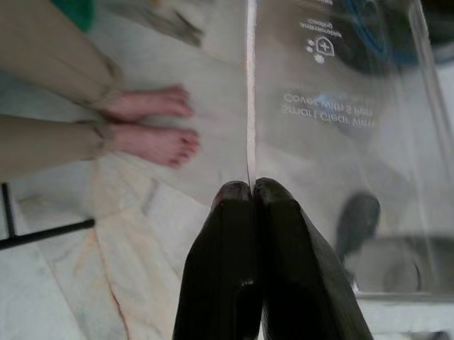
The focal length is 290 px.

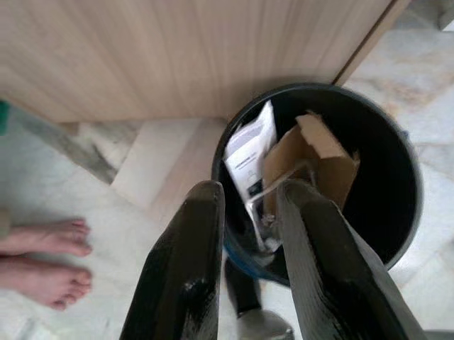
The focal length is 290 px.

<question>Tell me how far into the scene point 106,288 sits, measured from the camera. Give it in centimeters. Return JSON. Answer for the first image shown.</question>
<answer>{"answer_cm": 73.5}</answer>
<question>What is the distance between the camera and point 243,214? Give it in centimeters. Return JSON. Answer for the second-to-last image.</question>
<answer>{"answer_cm": 6.9}</answer>
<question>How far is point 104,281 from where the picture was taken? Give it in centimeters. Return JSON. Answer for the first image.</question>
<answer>{"answer_cm": 73.6}</answer>
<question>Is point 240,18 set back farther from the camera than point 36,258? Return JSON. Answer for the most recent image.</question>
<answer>{"answer": false}</answer>
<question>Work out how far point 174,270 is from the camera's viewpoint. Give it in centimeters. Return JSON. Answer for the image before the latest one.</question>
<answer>{"answer_cm": 69.4}</answer>
